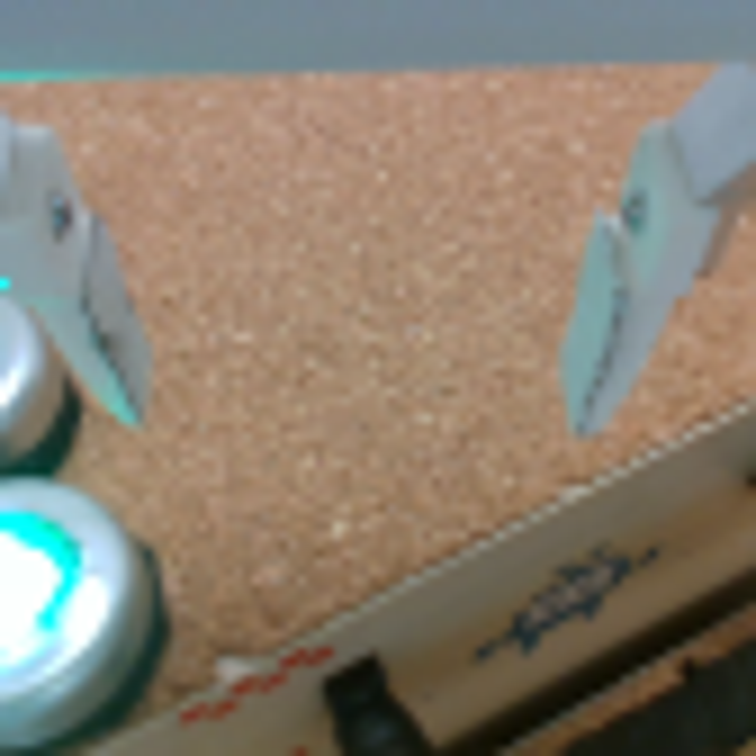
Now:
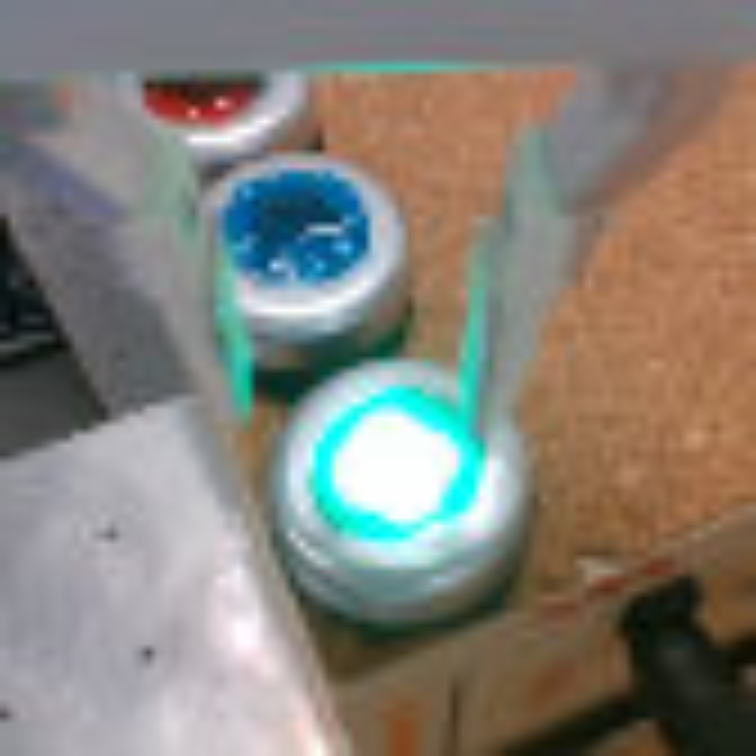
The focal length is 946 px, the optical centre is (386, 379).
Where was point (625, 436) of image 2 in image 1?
[272, 531]
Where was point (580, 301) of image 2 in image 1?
[245, 398]
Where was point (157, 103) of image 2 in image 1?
out of view
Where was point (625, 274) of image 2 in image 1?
[291, 369]
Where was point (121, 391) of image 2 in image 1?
hidden
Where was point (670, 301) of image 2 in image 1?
[331, 393]
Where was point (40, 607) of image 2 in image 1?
out of view
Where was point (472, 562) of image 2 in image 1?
[60, 684]
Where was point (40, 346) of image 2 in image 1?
out of view
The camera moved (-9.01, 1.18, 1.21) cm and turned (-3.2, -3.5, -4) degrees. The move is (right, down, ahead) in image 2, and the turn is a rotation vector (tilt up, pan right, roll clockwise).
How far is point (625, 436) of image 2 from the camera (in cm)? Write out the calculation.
Match in image 1: (272, 531)
Lens distortion: small
Corrected for the turn = (272, 531) rotated by (3.2, 3.5, 4) degrees = (323, 470)
Disparity in x = 323 − 625 = -302 px
Pixels from centre = 323 − 386 = -63 px
Depth = (focal length × move right − pixels from centre × move ahead) ÷ disparity = (946 × (-9.01) − (-63) × 1.21) ÷ (-302) = (-8523.46 − (-76.23)) ÷ (-302) = -8447.23 ÷ (-302) = 28.0 cm
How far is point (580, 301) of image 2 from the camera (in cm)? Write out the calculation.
Match in image 1: (245, 398)
Lens distortion: small
Corrected for the turn = (245, 398) rotated by (3.2, 3.5, 4) degrees = (304, 337)
Disparity in x = 304 − 580 = -276 px
Pixels from centre = 304 − 386 = -82 px
Depth = (focal length × move right − pixels from centre × move ahead) ÷ disparity = (946 × (-9.01) − (-82) × 1.21) ÷ (-276) = (-8523.46 − (-99.22)) ÷ (-276) = -8424.24 ÷ (-276) = 30.5 cm
